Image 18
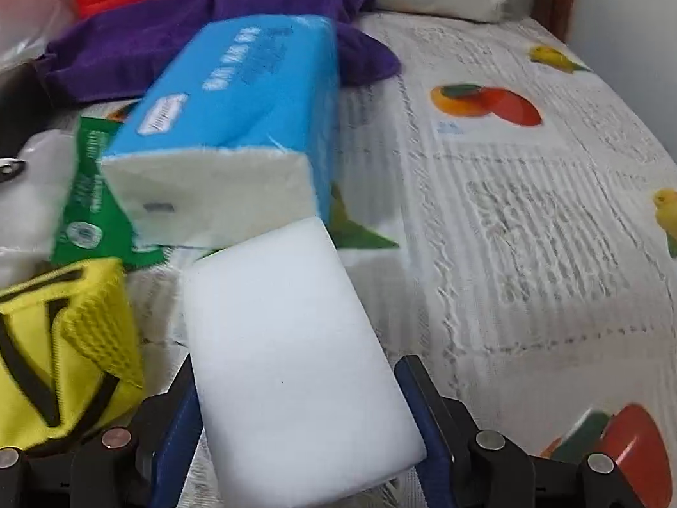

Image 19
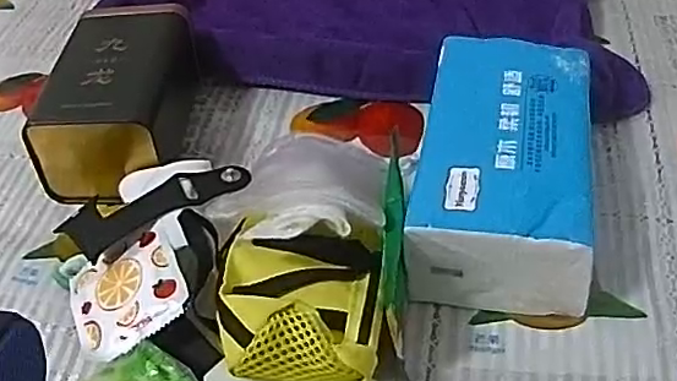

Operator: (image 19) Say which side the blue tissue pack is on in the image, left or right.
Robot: Right.
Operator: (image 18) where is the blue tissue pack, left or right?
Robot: Left.
